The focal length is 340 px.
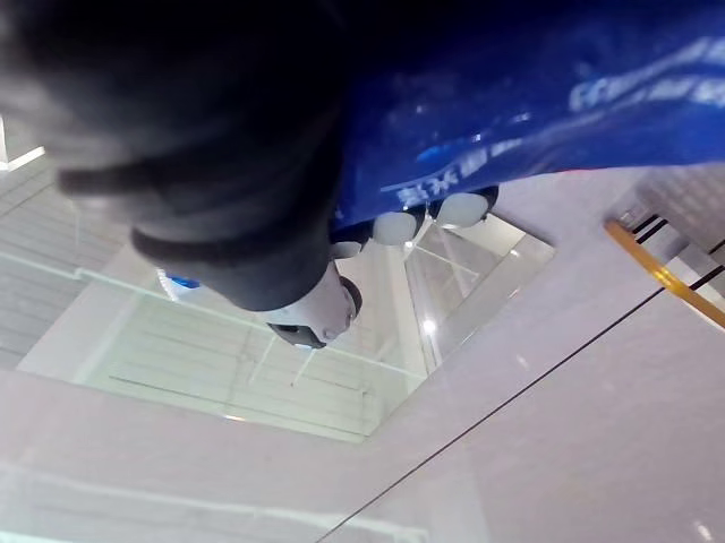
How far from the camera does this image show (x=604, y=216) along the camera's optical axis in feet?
1.400

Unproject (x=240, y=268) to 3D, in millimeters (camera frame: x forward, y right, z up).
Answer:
(72, -24, 3)

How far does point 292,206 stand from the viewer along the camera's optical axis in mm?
68

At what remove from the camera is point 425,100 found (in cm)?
7.5

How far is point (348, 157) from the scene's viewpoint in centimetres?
8.5

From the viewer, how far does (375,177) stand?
0.090 metres

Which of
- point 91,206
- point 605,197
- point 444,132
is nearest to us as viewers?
point 91,206

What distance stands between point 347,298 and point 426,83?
73 millimetres

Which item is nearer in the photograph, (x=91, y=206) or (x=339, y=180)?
(x=91, y=206)

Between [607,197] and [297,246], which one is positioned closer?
[297,246]

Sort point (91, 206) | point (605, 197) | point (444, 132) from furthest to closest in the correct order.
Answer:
point (605, 197) → point (444, 132) → point (91, 206)

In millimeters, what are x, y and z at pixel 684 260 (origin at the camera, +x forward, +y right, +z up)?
(438, 428, 29)

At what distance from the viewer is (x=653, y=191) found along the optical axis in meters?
0.407

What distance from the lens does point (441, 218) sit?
118mm

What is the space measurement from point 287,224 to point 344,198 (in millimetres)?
34

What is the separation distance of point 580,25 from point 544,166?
0.036m

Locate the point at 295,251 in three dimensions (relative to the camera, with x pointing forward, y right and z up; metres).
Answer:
(0.076, -0.013, 0.007)

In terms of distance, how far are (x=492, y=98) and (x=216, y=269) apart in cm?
6.8

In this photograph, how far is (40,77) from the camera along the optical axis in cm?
4.0

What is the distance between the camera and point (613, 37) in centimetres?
6.0

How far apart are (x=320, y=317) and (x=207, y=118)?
0.071 metres

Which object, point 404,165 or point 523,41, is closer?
point 523,41

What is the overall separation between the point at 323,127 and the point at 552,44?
0.045 metres
